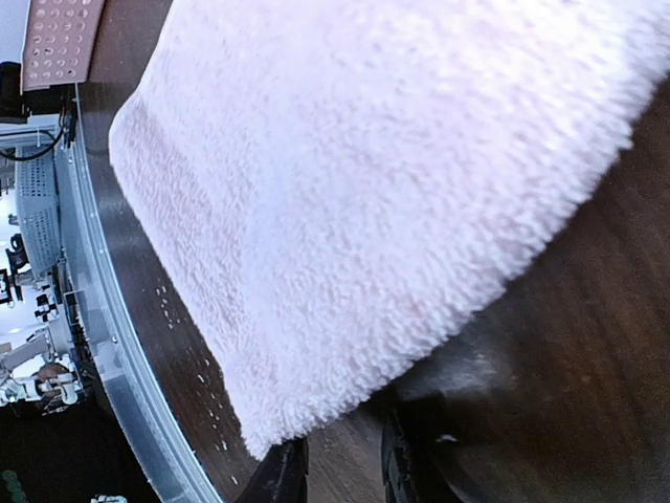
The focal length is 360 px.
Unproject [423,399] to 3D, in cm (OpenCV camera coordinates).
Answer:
(2.2, 3.9, 8.6)

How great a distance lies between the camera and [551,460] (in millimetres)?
63

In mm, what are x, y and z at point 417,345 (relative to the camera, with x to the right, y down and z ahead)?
(18, 22, 79)

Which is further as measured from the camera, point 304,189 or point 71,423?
point 71,423

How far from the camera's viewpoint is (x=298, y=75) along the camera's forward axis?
0.087 m

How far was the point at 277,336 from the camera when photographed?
0.332ft

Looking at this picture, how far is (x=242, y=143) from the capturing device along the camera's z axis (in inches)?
4.10

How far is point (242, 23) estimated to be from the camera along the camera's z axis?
0.316 feet

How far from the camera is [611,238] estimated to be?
5.1 cm

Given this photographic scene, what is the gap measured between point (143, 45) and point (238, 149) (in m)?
0.149

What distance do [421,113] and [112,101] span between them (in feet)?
0.902

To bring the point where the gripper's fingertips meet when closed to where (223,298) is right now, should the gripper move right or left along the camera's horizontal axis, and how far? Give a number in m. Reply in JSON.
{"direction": "left", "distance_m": 0.042}

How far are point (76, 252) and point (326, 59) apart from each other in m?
0.592

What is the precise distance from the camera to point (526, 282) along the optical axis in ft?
0.210

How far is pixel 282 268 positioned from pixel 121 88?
22.1 cm

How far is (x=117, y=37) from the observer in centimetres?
21.6

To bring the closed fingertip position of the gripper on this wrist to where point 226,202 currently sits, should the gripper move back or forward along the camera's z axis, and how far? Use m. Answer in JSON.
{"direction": "forward", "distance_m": 0.021}

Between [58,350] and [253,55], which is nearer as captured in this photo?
[253,55]

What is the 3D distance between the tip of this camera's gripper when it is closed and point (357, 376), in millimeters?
23

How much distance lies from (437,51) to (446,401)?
8.1cm

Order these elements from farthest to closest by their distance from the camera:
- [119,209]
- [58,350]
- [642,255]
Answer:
[58,350], [119,209], [642,255]

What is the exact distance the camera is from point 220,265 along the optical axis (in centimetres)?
11.8

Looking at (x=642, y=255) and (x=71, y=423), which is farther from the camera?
(x=71, y=423)

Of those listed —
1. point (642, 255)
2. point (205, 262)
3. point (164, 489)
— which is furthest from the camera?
point (164, 489)

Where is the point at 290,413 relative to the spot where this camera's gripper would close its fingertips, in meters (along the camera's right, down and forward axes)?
(-0.016, -0.007, 0.003)

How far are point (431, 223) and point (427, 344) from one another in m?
0.028

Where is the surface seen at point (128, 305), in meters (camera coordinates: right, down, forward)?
(-0.188, 0.050, 0.275)
